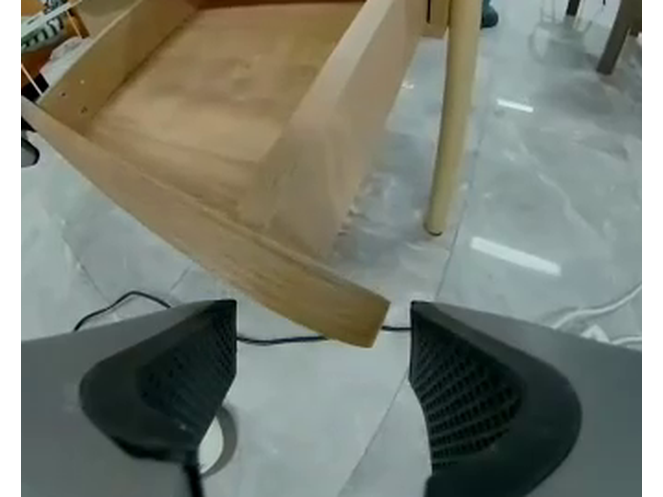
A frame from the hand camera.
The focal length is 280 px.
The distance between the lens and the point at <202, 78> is 8.6 in.
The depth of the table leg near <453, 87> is 10.4 in.
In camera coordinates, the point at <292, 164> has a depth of 4.1 in.
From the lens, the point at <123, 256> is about 20.1 in away.
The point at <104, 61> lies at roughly 8.4 in from the camera.
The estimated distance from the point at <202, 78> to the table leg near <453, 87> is 10.8 in.
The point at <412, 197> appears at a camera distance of 20.1 in.
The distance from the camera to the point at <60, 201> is 23.7 in.
